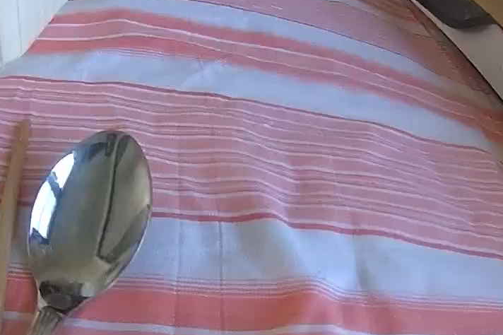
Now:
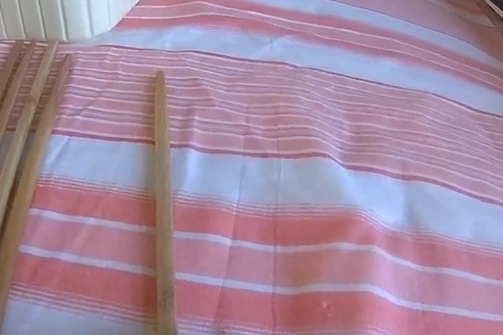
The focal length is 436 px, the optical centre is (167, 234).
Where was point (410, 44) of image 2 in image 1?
[348, 64]
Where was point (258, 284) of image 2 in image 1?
out of view
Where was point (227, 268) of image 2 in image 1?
out of view
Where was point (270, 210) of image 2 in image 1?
[213, 288]
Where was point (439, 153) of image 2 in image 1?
[387, 196]
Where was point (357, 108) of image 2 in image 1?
[299, 148]
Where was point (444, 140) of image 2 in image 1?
[392, 180]
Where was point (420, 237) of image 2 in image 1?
[374, 301]
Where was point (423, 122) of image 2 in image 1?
[369, 160]
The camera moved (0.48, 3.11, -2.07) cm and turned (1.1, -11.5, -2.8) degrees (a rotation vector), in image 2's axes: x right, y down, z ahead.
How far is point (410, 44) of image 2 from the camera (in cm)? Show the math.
In image 1: (348, 64)
Lens distortion: too large to triangulate
Depth by eye ~ 24.9 cm
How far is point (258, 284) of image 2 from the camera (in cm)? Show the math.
In image 1: out of view, so can't triangulate
Depth by eye ~ 14.1 cm
